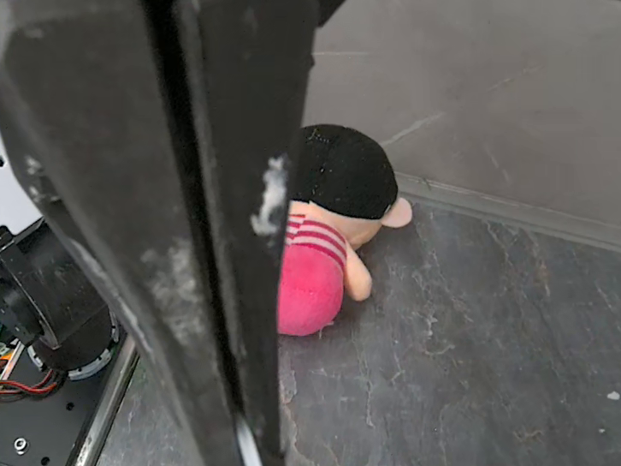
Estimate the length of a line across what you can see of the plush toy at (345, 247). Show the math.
Physical size ≈ 14.2 cm
Endpoints: (338, 313), (359, 131)
Size in the image = √((359 − 338)² + (313 − 131)²) = 183 px
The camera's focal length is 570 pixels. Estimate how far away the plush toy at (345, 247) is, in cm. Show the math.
Depth = focal length × physical size / size in the image = 570 × 14.2 / 183 = 44.2 cm
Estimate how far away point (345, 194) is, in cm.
46.7
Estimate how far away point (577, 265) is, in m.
0.53
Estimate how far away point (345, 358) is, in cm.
46.7
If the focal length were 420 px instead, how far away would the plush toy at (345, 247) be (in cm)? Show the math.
Depth = focal length × physical size / size in the image = 420 × 14.2 / 183 = 32.6 cm
